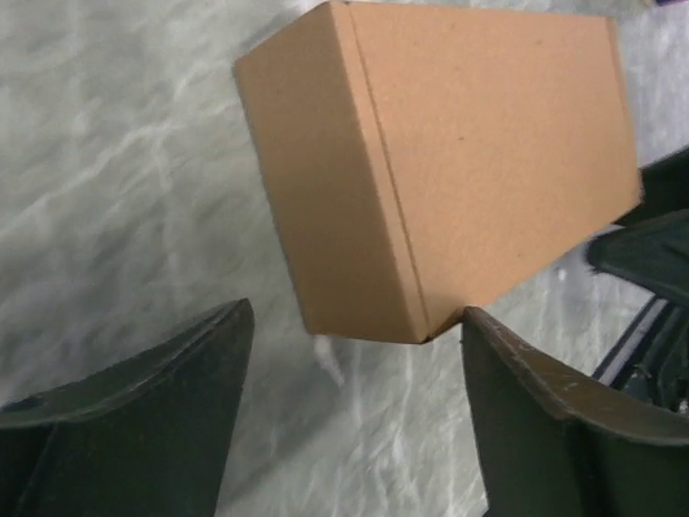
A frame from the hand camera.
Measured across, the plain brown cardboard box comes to 9.1 cm.
